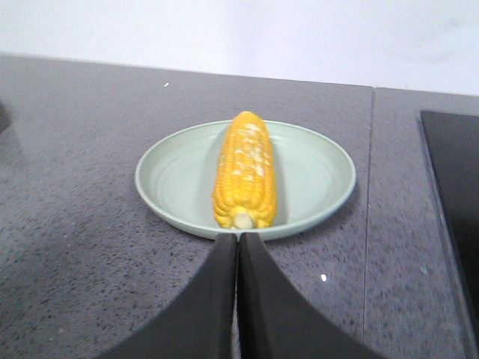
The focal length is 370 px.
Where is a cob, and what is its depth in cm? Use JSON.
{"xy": [243, 196], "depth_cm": 27.5}
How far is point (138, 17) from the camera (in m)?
0.643
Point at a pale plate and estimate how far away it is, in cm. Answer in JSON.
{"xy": [175, 175], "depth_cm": 36.4}
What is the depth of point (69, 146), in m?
0.431
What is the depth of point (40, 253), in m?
0.282
